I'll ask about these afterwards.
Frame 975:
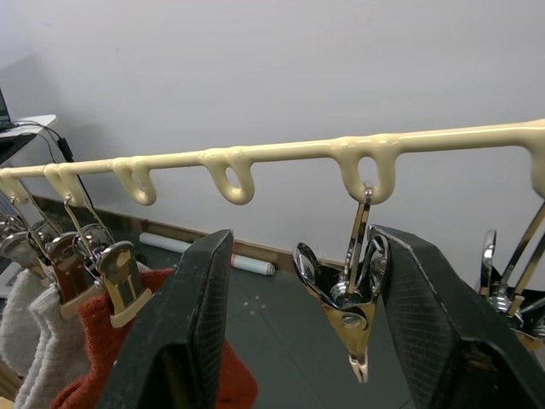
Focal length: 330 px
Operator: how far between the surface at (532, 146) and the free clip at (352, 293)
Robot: approximately 6.1 cm
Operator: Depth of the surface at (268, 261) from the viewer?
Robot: approximately 116.0 cm
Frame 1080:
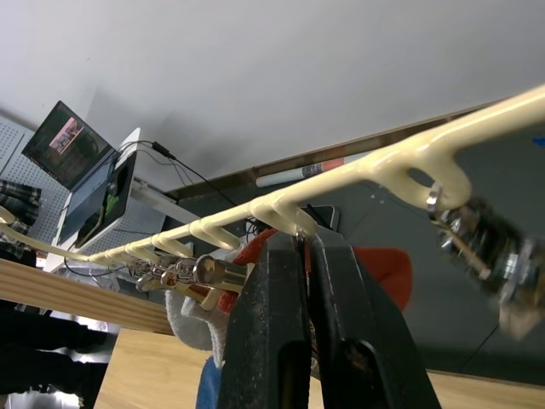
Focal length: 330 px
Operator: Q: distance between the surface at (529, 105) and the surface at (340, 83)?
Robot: approximately 94.5 cm
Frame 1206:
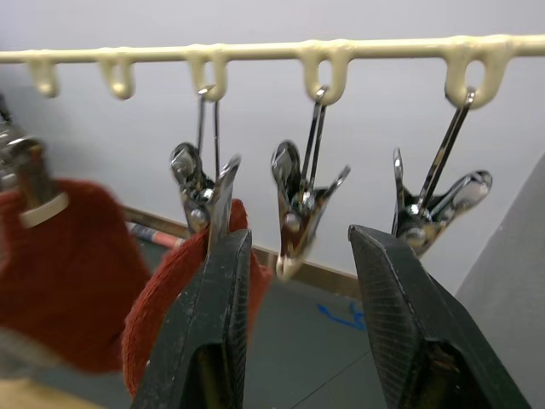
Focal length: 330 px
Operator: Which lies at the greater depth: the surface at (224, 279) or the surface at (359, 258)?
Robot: the surface at (359, 258)
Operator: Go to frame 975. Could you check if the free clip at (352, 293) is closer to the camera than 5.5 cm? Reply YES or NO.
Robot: NO
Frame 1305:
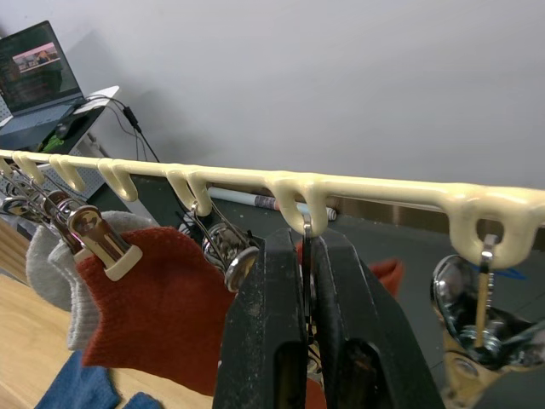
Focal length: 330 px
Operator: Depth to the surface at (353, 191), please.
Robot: approximately 8.1 cm
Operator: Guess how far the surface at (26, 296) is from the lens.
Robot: approximately 49.7 cm
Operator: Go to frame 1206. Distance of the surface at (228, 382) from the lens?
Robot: approximately 6.3 cm
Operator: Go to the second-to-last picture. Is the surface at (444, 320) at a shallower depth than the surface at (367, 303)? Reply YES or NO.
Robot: YES
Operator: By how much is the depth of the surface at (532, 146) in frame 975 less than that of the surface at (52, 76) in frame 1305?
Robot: 99.2 cm
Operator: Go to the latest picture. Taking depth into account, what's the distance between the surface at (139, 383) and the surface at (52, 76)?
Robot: approximately 111.4 cm
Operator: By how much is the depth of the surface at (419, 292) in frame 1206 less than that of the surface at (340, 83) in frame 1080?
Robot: 87.2 cm
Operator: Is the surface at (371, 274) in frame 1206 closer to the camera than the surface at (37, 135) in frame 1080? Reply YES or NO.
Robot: YES
